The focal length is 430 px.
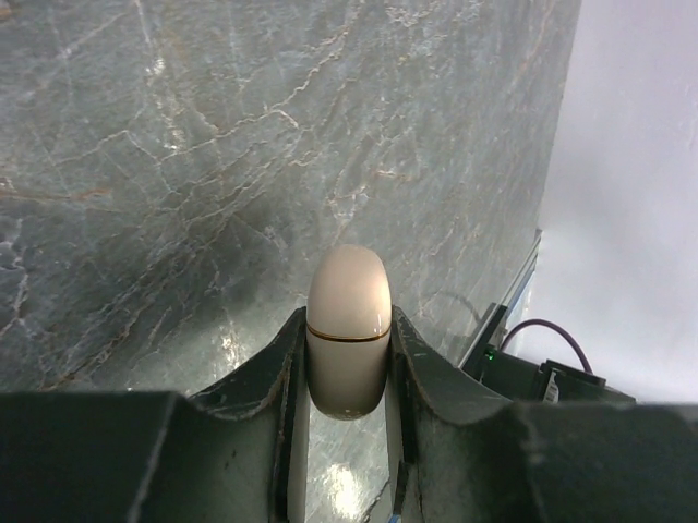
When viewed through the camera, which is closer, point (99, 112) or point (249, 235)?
point (99, 112)

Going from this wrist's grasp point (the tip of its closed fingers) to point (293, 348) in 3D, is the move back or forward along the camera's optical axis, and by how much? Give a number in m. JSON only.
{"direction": "back", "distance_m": 0.043}

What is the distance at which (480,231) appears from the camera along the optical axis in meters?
0.373

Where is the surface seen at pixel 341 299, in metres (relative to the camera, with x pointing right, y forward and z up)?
(-0.003, 0.106, -0.009)

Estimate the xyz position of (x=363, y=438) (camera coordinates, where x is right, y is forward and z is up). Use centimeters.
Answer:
(0.5, 26.8, -11.0)

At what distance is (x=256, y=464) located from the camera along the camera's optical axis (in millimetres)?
57

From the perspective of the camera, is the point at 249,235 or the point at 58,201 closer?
the point at 58,201

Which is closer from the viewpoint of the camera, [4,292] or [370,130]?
[4,292]

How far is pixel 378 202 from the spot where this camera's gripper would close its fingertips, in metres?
0.074

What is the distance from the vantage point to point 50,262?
0.292ft

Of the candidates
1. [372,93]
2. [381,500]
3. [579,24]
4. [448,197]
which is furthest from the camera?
[579,24]

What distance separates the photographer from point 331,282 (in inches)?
4.31

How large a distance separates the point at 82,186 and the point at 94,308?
2.9cm

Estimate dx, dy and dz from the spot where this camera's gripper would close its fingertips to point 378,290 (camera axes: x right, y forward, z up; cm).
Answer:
(0.8, -3.8, 1.2)

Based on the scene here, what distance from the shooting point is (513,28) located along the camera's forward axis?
0.306m

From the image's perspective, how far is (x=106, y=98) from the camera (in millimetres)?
90

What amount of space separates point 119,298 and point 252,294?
0.154 feet

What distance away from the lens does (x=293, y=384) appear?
0.090 metres

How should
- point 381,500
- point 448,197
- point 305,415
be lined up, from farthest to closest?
point 381,500
point 448,197
point 305,415

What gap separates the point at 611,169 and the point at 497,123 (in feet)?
1.145

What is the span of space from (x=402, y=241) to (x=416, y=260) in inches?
1.12

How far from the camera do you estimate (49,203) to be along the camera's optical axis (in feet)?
0.282

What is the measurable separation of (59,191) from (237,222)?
0.050 meters

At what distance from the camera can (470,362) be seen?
0.462 meters

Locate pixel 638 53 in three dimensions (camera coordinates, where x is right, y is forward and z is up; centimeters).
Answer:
(34.3, 51.1, 25.4)

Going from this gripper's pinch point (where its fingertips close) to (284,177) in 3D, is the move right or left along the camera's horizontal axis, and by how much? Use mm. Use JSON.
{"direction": "left", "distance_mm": 22}

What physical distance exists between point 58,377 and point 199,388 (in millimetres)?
45
